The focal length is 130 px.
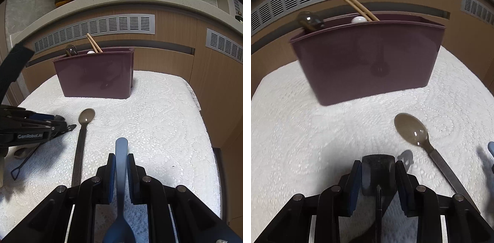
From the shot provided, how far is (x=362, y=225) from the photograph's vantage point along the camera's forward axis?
9.0cm

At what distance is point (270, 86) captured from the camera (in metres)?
0.229

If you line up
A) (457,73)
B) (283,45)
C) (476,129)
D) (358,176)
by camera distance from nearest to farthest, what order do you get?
(358,176) → (476,129) → (457,73) → (283,45)

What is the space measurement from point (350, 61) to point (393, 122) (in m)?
0.086

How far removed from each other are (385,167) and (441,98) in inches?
5.50

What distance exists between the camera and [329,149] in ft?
0.446

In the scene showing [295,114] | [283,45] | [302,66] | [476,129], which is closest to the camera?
[302,66]

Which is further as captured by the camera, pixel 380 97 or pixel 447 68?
pixel 447 68

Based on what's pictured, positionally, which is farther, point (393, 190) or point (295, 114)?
point (295, 114)

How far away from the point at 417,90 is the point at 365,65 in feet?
0.299

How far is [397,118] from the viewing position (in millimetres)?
154

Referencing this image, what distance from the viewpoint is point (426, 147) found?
0.129 meters

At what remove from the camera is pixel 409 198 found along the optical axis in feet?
0.218

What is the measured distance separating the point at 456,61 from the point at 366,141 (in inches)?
11.81

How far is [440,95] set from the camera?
17.8 centimetres

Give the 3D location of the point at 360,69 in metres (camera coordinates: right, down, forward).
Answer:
(-0.014, -0.060, 0.140)

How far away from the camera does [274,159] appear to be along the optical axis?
0.425ft

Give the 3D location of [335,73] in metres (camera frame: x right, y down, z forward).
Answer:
(-0.042, -0.055, 0.137)

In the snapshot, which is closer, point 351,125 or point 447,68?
point 351,125

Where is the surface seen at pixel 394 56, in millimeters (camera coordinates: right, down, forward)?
(24, -76, 135)

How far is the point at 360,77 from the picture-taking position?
150 mm

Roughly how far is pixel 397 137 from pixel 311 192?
0.367 feet

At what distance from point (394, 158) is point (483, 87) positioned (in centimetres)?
25.8
